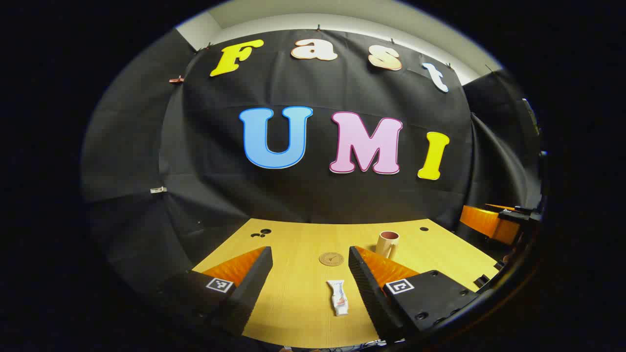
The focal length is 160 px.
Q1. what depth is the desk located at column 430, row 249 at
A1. 45.6cm

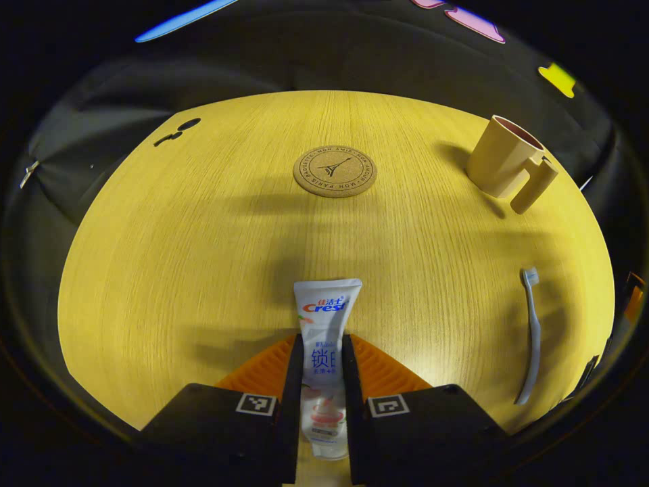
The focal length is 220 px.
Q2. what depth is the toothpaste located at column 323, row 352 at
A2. 11.4cm

